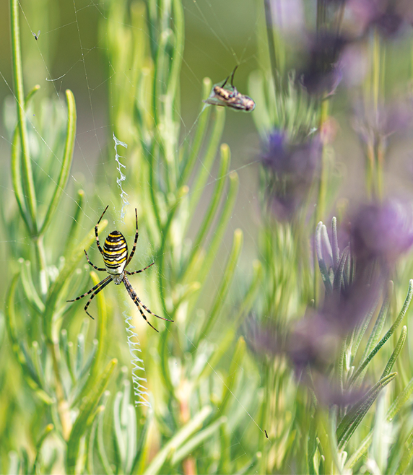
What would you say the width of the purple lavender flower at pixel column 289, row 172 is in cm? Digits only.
1.6
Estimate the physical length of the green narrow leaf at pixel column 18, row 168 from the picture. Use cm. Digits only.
4.2
